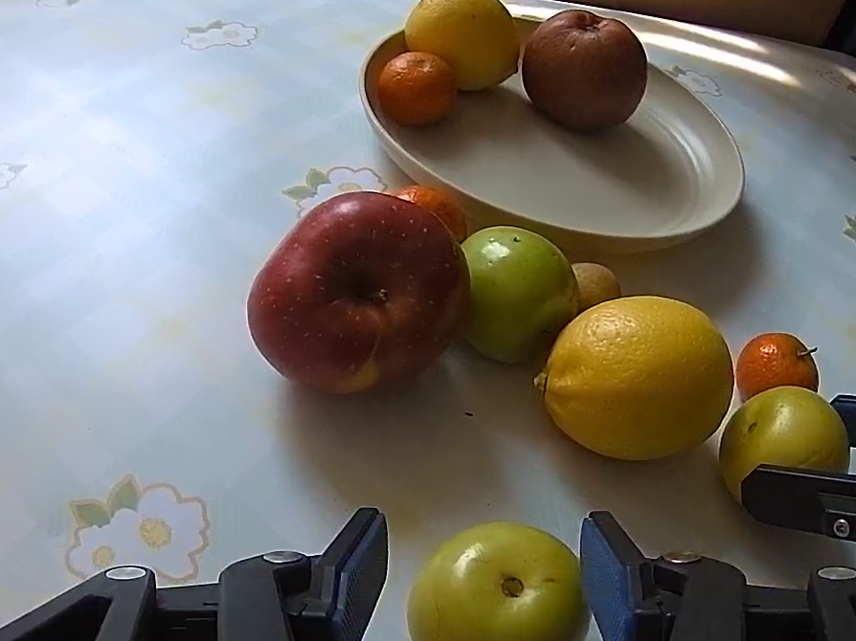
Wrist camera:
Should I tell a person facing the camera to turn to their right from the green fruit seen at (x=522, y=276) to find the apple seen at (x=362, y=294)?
yes
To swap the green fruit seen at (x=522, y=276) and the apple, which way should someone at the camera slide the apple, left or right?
right
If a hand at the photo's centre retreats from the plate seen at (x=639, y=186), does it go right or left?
left
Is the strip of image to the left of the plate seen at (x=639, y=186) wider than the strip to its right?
yes
